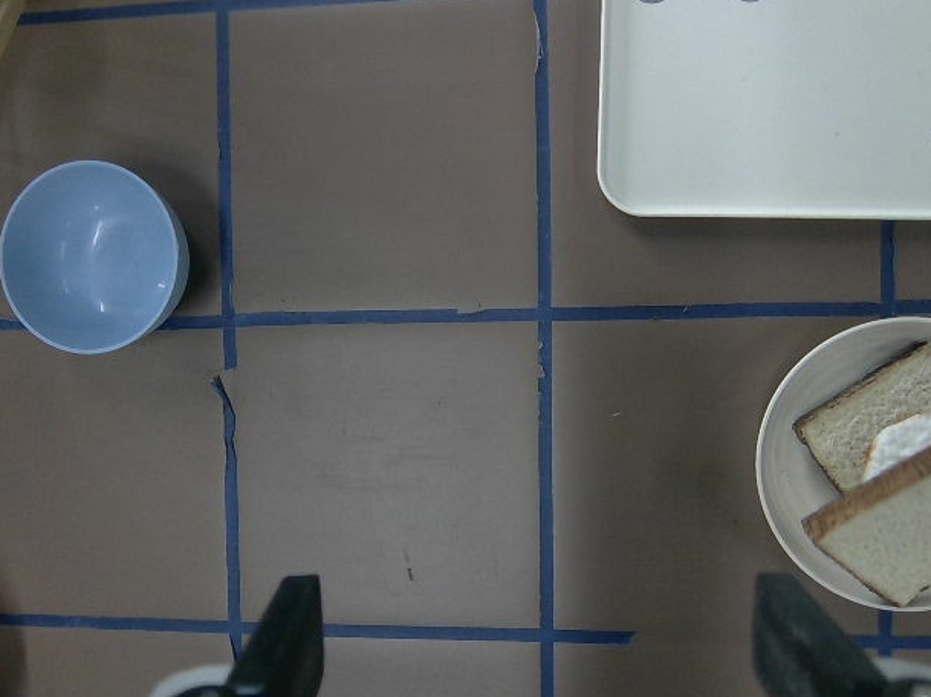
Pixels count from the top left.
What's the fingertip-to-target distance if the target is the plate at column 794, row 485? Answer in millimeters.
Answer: About 407 mm.
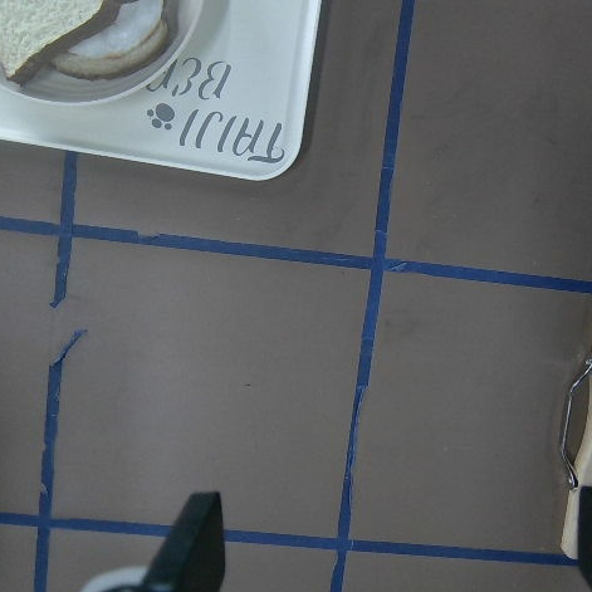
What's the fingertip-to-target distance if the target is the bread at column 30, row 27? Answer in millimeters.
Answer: About 419 mm.
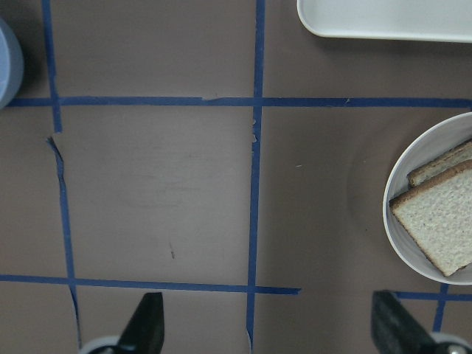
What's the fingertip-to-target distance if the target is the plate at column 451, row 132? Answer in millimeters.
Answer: About 311 mm.
